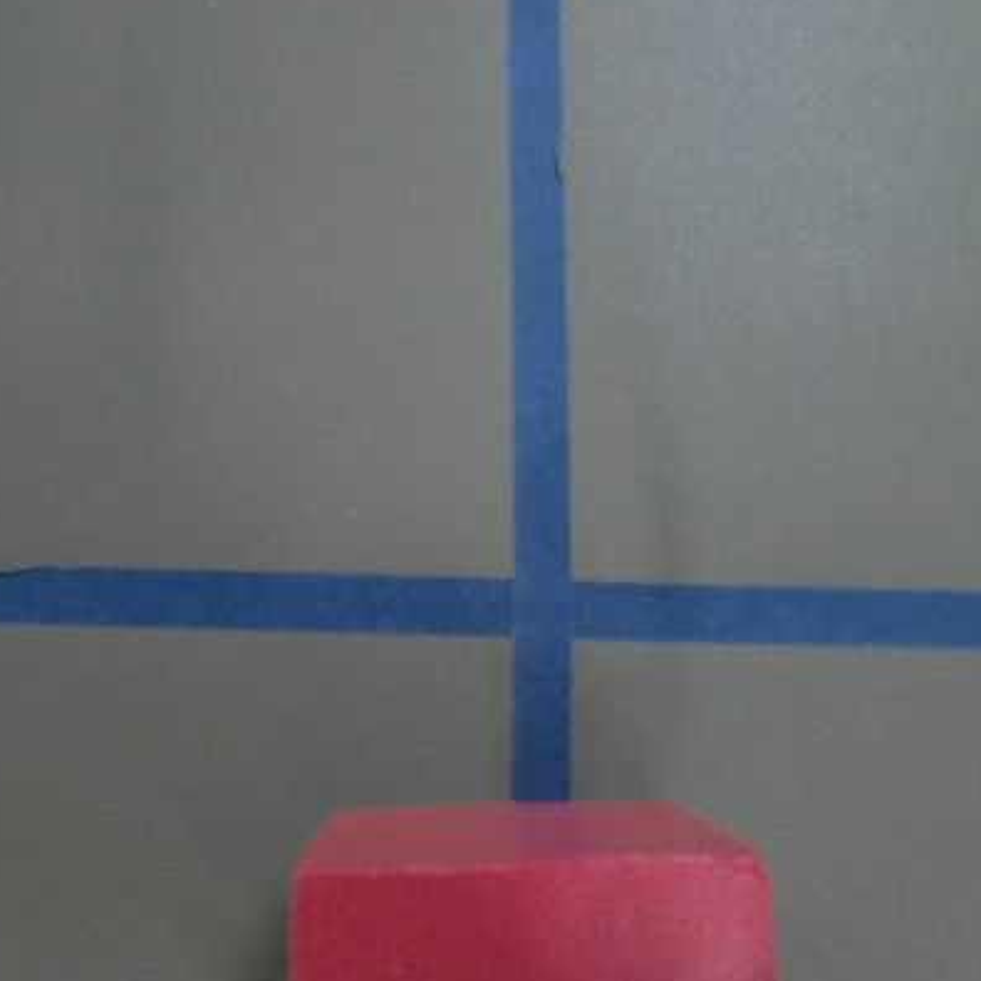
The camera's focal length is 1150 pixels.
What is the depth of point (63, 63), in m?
0.219
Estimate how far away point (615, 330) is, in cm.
20.9
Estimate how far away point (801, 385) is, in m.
0.207
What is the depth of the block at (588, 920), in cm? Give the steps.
True size ≈ 5.3 cm
Endpoints: (293, 920), (771, 920)
Apparent size = 771 − 293 = 478 px
Distance from the camera = focal length × true size / apparent size = 1150 × 5.3 / 478 = 12.8 cm
